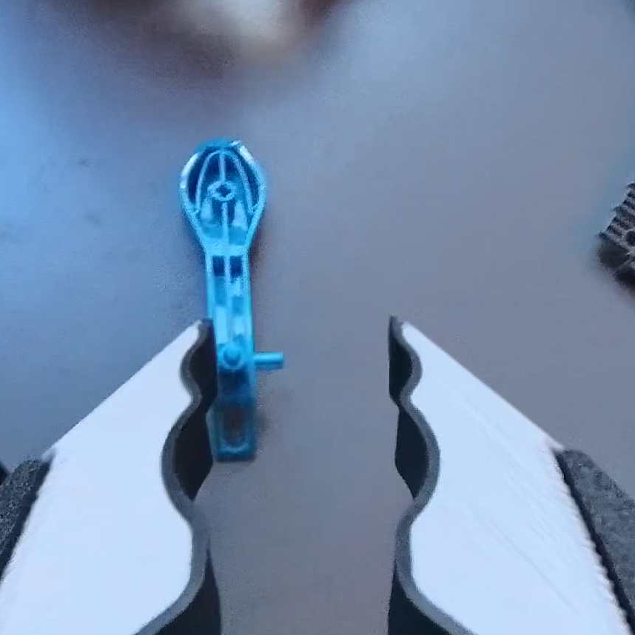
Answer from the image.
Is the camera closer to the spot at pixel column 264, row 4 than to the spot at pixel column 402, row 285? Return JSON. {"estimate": false}
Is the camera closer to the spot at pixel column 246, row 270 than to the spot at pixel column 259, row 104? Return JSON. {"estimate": true}
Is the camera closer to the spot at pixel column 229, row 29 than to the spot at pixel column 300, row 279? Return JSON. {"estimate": false}
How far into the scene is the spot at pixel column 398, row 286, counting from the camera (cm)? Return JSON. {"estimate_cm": 19.3}
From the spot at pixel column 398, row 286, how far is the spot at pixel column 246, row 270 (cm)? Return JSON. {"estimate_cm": 5.0}
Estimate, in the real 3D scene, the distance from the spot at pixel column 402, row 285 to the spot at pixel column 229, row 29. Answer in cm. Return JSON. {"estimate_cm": 10.8}
